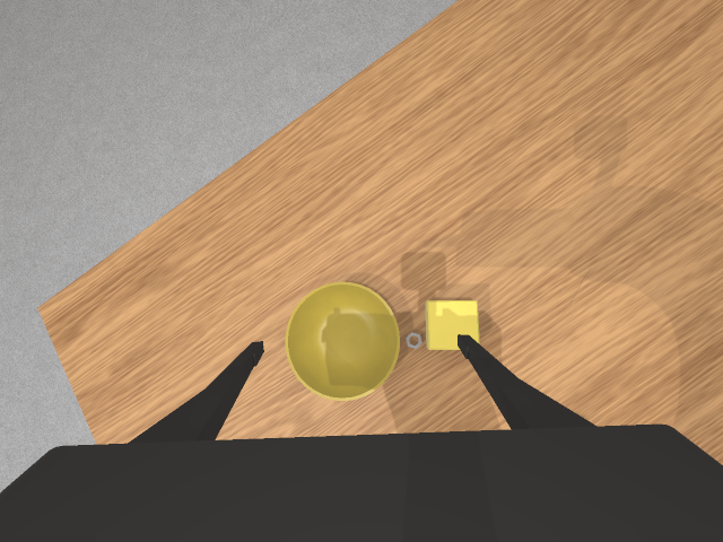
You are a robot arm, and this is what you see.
Prompt: Work out which of the block at (450, 323) and the spot at (61, 131) is closer to the camera.
Response: the block at (450, 323)

Prompt: Work out which of the spot at (485, 69) and the spot at (706, 442) is closer to the camera.
Response: the spot at (706, 442)

Prompt: Work out which of the spot at (148, 79) and the nut at (410, 344) is closer to the camera.
Response: the nut at (410, 344)

